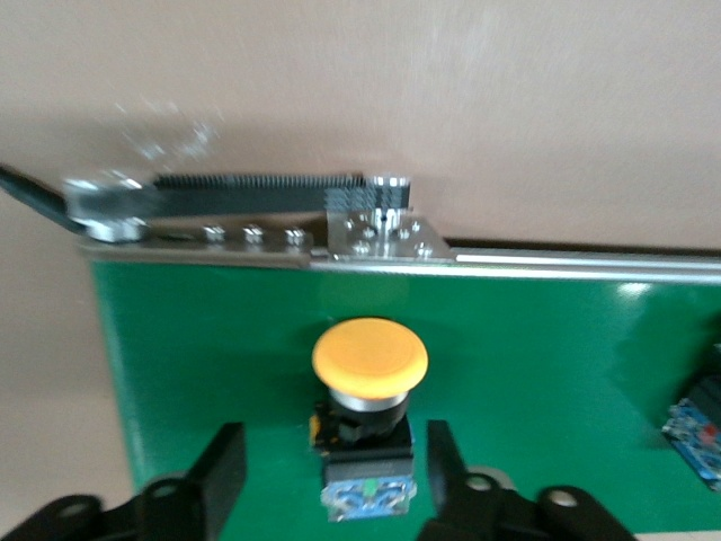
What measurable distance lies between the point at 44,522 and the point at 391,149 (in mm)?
183

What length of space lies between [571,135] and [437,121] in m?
0.069

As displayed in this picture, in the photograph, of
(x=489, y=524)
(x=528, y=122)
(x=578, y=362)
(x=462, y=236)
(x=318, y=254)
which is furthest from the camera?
(x=462, y=236)

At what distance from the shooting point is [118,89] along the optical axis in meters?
0.189

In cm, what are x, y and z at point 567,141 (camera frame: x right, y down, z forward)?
(10.2, -6.7, 21.7)

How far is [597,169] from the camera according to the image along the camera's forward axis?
224mm

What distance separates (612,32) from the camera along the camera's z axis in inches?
7.83

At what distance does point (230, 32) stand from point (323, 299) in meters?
0.122

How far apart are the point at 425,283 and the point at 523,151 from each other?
10.1cm

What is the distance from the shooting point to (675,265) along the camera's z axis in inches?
7.10

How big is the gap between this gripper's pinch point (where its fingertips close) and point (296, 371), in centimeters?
3.1

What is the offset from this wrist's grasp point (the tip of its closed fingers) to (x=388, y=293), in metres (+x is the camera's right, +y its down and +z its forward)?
(0.019, -0.055, 0.001)

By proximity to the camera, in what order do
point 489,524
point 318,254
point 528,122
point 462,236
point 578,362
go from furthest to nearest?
point 462,236
point 528,122
point 578,362
point 318,254
point 489,524

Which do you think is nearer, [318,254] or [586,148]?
[318,254]

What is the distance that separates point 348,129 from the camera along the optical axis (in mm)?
205

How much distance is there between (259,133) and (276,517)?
18.0cm

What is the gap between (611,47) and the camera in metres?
0.202

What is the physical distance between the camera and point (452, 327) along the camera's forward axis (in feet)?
0.569

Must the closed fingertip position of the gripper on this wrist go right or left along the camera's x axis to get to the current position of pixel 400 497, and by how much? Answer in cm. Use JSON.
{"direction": "right", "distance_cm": 2.5}

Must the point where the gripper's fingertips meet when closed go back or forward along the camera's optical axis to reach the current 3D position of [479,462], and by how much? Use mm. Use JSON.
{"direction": "forward", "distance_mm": 38}

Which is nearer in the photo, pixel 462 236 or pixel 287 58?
pixel 287 58

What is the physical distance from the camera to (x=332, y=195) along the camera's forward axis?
0.576 feet

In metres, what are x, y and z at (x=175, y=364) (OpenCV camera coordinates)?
(-0.074, 0.035, 0.170)

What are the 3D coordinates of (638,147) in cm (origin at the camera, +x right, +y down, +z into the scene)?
(14.1, -6.6, 22.2)

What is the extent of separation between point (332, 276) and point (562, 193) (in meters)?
0.141

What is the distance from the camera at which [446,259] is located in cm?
16.6
